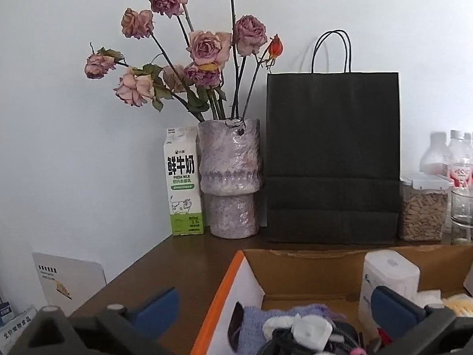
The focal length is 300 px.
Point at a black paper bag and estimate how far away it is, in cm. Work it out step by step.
Pixel: (333, 128)
Edges: (331, 73), (333, 243)
Size in pixels = √((333 - 331)² + (243 - 73)²) = 170 px
Real size ≈ 32.6 cm
Distance from the camera = focal length · real size / size in pixels = 300 · 32.6 / 170 = 57.5 cm
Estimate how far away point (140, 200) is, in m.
0.757
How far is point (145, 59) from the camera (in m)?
0.648
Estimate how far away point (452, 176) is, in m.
0.558
